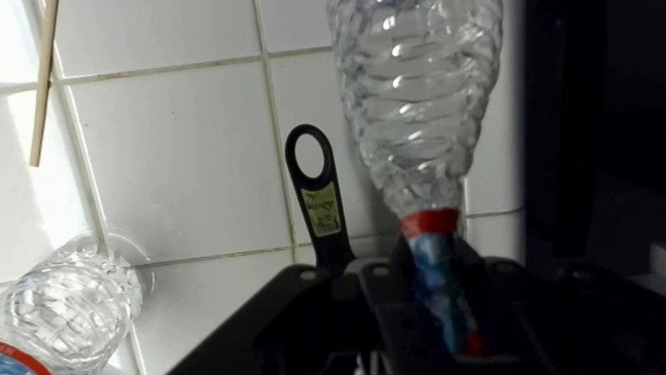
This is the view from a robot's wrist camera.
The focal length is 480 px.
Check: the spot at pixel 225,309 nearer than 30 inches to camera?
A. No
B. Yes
B
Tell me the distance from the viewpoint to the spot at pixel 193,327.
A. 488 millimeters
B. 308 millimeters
B
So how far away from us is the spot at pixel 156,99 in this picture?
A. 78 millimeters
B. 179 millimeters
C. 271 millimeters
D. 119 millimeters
C
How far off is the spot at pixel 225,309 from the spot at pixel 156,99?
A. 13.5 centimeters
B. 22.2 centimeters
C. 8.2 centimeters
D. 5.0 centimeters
A
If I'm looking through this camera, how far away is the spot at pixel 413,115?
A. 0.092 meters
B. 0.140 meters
B
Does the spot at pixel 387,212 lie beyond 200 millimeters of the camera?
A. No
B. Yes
B
